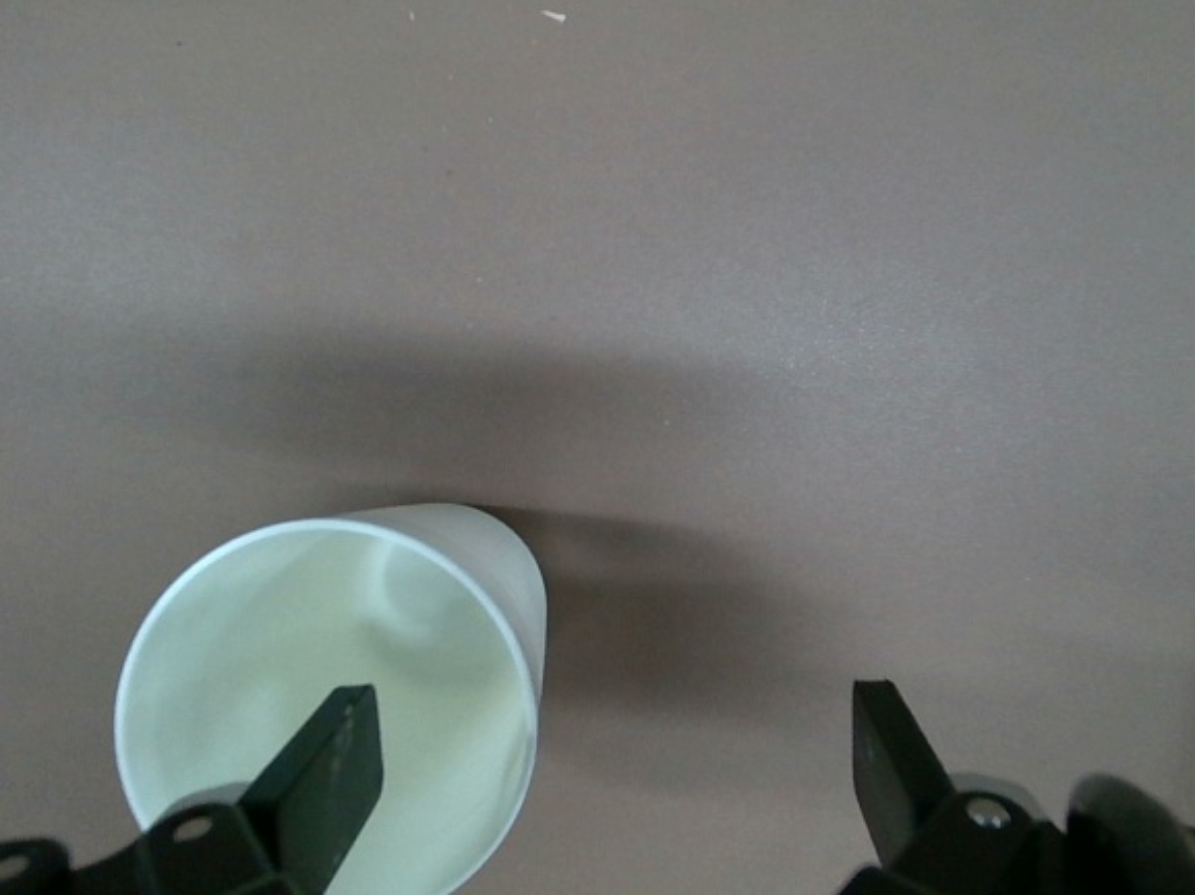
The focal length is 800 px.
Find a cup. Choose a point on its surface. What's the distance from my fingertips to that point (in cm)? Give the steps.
Where the fingertips would meet: pixel (614, 693), depth ≈ 16.4 cm
Cup: pixel (411, 599), depth ≈ 22.3 cm
Forward = object depth - fingertip depth = 22.3 - 16.4 = 5.9 cm
Right of the fingertips ≈ -6.1 cm
Down from the fingertips ≈ -0.4 cm
Straight-line distance = √(forward² + right² + down²) = √(5.9² + (-6.1)² + (-0.4)²) = 8.5 cm
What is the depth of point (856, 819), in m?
0.225
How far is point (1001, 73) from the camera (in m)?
0.218
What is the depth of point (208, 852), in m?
0.098
